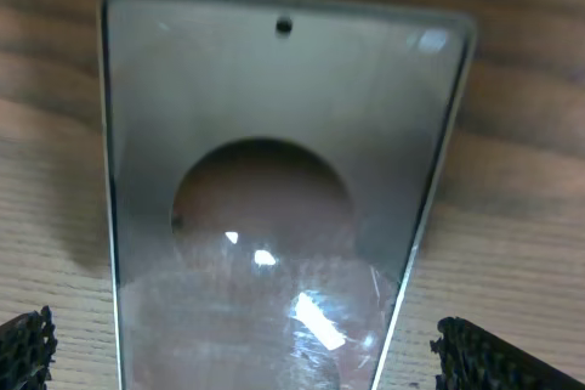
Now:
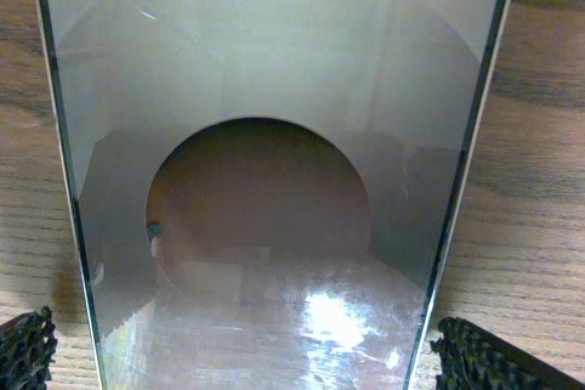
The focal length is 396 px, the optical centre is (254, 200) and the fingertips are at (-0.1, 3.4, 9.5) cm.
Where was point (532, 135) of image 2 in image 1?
[487, 163]
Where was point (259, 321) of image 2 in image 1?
[258, 304]
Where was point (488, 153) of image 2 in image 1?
[451, 176]
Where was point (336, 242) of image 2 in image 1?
[325, 241]
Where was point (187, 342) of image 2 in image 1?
[196, 319]
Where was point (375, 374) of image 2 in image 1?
[353, 354]
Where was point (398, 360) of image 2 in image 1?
[372, 342]
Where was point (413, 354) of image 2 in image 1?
[385, 337]
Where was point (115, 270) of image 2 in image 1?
[141, 255]
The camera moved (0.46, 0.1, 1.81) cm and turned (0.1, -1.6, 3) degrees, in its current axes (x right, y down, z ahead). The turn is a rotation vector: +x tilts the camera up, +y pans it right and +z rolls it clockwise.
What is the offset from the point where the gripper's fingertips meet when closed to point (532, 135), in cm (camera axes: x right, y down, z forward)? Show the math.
Match in image 1: (487, 163)
Lens distortion: small
Without the rotation = (487, 163) rotated by (-0.1, 1.6, -3) degrees = (500, 150)
Parallax in x = 500 − 532 = -32 px
Pixels from centre = 500 − 254 = 246 px
Depth = (focal length × move right − pixels from centre × move ahead) ÷ parallax = (396 × 0.46 − 246 × 1.81) ÷ (-32) = (182.16 − 445.26) ÷ (-32) = -263.1 ÷ (-32) = 8.2 cm
Right of the camera = (x − centre x) × depth ÷ focal length = (532 − 254) × 8.2 ÷ 396 = 5.8 cm
Down from the camera = (y − centre y) × depth ÷ focal length = (135 − 200) × 8.2 ÷ 396 = -1.3 cm
From the fingertips = (right, down, depth) − fingertips = (5.8, -1.3, 8.2) − (-0.1, 3.4, 9.5) = (5.9, -4.7, -1.3) cm
Between the fingers? no
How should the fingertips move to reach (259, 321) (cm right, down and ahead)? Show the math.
Match in image 1: (258, 304)
Lens distortion: small
Without the rotation = (258, 304) rotated by (-0.1, 1.6, -3) degrees = (275, 304)
Parallax in y = 304 − 321 = -17 px
Pixels from centre = 304 − 200 = 104 px
Depth = (focal length × move down − pixels from centre × move ahead) ÷ parallax = (396 × 0.1 − 104 × 1.81) ÷ (-17) = (39.6 − 188.24) ÷ (-17) = -148.64 ÷ (-17) = 8.7 cm
Right of the camera = (x − centre x) × depth ÷ focal length = (259 − 254) × 8.7 ÷ 396 = 0.1 cm
Down from the camera = (y − centre y) × depth ÷ focal length = (321 − 200) × 8.7 ÷ 396 = 2.7 cm
From the fingertips = (right, down, depth) − fingertips = (0.1, 2.7, 8.7) − (-0.1, 3.4, 9.5) = (0.2, -0.7, -0.8) cm
Between the fingers? yes
